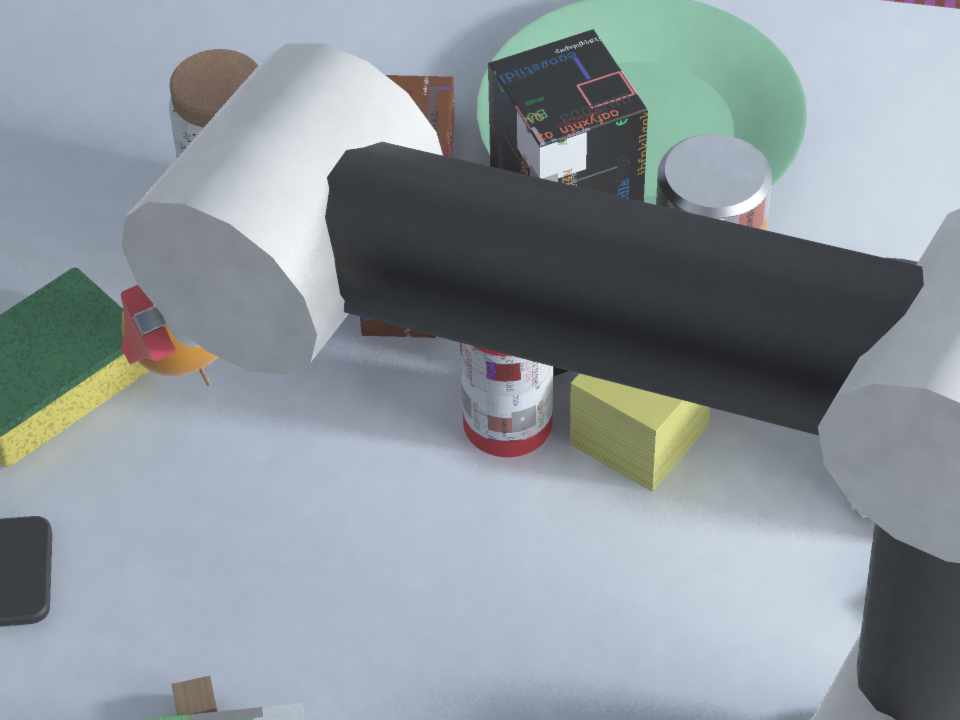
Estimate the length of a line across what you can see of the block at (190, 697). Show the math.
Real size ≈ 2.0 cm
Opposite edges: (175, 701), (213, 693)
Size in pixels = √((213 - 175)² + (701 - 693)²) = 39 px
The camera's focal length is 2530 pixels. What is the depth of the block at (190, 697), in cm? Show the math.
Distance from the camera = focal length × real size / size in pixels = 2530 × 2.0 / 39 = 129.7 cm
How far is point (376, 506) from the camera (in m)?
1.464
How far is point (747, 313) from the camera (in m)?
1.041
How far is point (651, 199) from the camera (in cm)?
160.3
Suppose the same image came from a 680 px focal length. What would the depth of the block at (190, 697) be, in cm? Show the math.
Distance from the camera = focal length × real size / size in pixels = 680 × 2.0 / 39 = 34.9 cm
